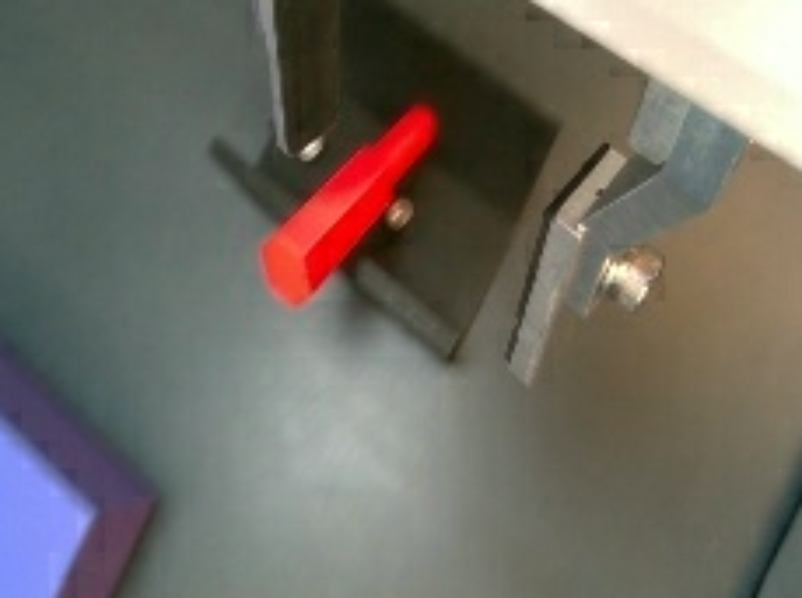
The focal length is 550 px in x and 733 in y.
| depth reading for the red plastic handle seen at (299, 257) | 182 mm |
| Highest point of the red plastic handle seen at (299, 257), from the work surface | 85 mm |
